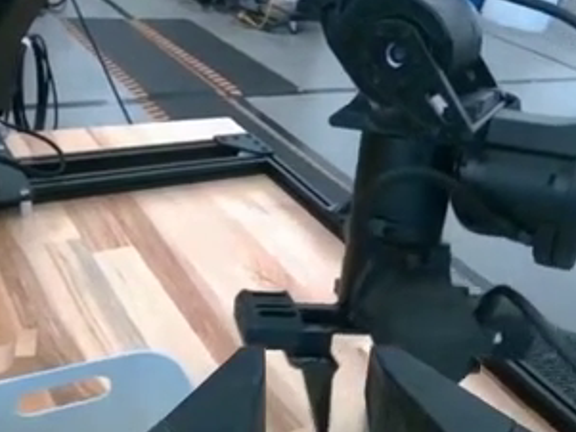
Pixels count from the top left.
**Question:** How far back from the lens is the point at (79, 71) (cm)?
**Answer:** Looks like 337.4 cm.

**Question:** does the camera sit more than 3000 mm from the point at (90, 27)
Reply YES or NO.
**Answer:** YES

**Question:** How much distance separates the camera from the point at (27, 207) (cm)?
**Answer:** Depth: 63.3 cm.

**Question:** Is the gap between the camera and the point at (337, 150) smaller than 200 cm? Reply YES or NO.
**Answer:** NO

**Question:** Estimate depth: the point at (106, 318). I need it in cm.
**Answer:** About 52.1 cm from the camera.

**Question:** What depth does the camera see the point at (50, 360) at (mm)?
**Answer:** 466 mm.

